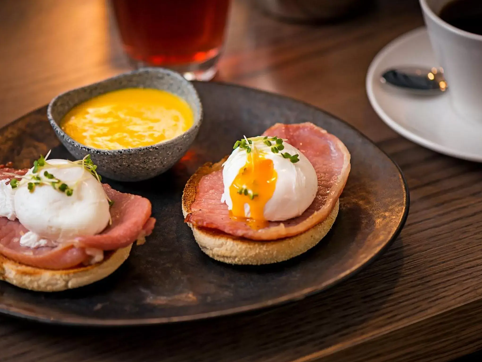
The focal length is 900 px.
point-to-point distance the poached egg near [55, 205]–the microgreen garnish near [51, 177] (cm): 1.7
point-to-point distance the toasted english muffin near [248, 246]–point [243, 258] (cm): 0.8
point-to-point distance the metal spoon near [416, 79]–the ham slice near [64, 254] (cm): 31.7
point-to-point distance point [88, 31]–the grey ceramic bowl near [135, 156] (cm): 28.1
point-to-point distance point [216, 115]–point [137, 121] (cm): 6.7
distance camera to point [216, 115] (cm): 63.9
